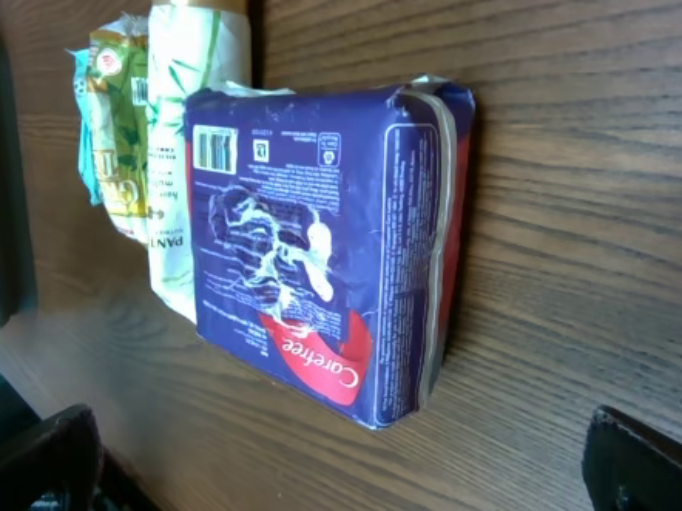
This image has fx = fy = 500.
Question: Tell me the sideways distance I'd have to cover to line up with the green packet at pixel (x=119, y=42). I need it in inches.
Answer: left by 4.8 in

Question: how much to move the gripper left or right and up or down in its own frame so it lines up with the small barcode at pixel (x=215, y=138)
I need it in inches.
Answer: left by 2.1 in and up by 1.0 in

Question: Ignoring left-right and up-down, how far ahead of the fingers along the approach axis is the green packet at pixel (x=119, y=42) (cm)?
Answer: 22.2 cm

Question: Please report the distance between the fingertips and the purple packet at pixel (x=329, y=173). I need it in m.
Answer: 0.099 m

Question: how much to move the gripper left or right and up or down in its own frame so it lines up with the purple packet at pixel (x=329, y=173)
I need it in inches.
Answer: left by 0.2 in and up by 0.9 in

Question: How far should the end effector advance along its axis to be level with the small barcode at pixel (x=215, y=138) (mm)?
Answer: 139 mm

